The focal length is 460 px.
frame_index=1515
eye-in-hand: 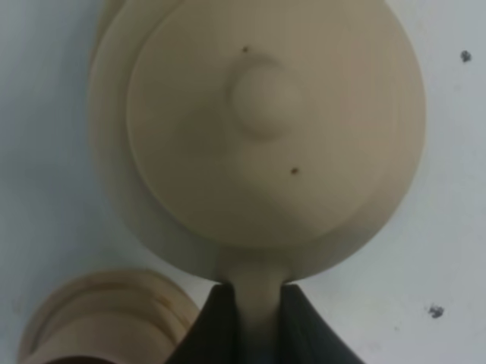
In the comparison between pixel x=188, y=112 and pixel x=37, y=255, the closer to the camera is pixel x=188, y=112.
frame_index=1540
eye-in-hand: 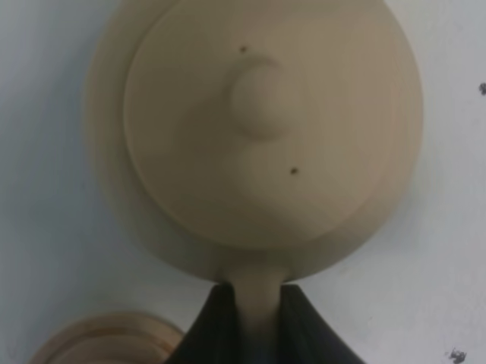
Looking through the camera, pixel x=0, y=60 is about 17.1 centimeters away.
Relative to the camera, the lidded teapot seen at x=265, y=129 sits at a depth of 12.5 centimeters.
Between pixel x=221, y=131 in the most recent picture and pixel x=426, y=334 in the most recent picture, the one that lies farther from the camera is pixel x=426, y=334 in the most recent picture.
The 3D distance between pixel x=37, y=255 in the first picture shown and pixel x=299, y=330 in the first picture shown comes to 12.4 centimeters.
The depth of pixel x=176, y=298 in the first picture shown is 17.6 centimeters.
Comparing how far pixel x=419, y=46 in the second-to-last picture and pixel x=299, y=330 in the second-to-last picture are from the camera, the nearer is pixel x=299, y=330 in the second-to-last picture.
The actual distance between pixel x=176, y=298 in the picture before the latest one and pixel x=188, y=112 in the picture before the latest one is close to 8.2 centimeters.
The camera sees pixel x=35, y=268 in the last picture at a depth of 17.0 centimeters.
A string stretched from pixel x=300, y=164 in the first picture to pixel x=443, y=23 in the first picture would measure 9.5 centimeters.
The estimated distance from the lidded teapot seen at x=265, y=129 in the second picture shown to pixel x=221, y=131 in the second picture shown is 1.2 centimeters.
